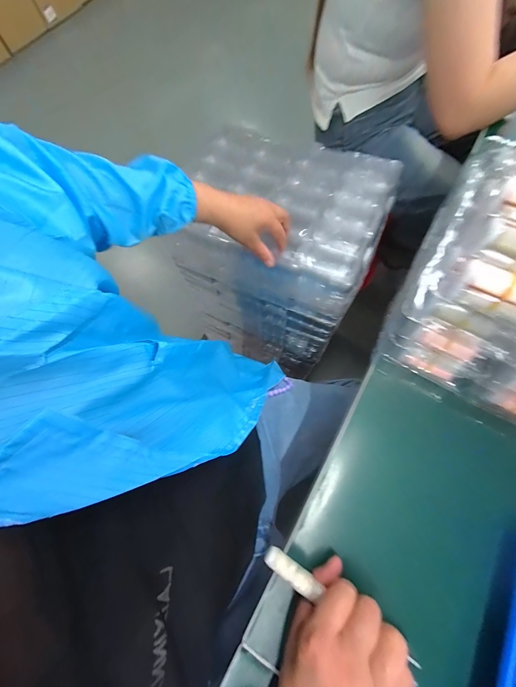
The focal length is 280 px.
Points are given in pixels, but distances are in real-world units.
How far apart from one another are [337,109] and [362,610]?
89.0 cm

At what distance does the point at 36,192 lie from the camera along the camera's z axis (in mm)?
237

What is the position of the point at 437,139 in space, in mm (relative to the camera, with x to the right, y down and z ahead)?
(504, -572, 773)

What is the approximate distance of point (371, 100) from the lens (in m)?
0.630

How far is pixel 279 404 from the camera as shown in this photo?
0.491 metres

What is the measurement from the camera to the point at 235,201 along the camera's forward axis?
0.408 meters

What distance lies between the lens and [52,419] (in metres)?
0.131

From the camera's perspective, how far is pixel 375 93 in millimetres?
623

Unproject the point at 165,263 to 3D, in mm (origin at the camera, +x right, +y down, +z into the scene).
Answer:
(-383, -328, 1134)

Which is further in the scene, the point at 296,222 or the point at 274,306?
the point at 274,306

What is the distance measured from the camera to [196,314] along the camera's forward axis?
0.869 m

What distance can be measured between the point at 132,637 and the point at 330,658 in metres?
0.149

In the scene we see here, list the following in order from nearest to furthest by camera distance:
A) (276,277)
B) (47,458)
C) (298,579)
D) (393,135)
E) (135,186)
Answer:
1. (47,458)
2. (298,579)
3. (135,186)
4. (276,277)
5. (393,135)

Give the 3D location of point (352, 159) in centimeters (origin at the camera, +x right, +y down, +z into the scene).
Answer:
(18.7, -36.5, 54.7)

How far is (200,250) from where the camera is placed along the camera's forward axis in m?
0.568

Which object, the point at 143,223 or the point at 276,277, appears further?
the point at 276,277

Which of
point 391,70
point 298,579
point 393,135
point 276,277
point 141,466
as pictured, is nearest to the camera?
point 141,466

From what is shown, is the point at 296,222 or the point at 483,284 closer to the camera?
the point at 483,284

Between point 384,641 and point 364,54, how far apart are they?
0.897 metres

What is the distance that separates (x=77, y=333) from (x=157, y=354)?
0.062m

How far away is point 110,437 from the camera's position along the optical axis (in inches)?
6.13

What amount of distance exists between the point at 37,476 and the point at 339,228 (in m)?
0.530

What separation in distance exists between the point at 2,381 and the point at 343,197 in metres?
0.553
